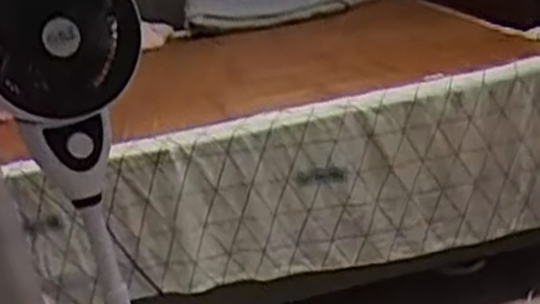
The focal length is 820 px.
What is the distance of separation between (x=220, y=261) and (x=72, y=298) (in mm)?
300

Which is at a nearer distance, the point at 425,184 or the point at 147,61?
the point at 425,184

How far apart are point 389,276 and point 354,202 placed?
0.17 metres

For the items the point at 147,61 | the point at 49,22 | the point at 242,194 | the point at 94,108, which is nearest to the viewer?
the point at 49,22

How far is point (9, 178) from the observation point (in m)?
1.60

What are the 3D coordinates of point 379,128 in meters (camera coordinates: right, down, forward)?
(0.219, -0.047, 1.630)

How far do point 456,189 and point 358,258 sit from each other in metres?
0.25

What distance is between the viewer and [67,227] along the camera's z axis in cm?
160.2

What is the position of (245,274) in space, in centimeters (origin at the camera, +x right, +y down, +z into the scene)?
(-5.0, 24.9, 165.5)

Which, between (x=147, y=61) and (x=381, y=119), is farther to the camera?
(x=147, y=61)

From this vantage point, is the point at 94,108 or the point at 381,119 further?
the point at 381,119

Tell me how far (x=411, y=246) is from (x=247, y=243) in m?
0.34

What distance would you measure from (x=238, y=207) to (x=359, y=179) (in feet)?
0.81

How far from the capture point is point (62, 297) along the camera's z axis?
64.48 inches

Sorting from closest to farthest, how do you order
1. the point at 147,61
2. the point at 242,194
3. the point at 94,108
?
the point at 94,108, the point at 242,194, the point at 147,61

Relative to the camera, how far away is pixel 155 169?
1618mm

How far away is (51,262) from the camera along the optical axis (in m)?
1.60

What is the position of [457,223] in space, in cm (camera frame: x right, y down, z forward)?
(38.5, 14.7, 164.7)

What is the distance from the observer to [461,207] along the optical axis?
1672 millimetres

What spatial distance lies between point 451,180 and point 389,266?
0.708 ft

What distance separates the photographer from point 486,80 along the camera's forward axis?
64.98 inches

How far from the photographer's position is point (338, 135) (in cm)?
164.4

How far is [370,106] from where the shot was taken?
5.365 feet
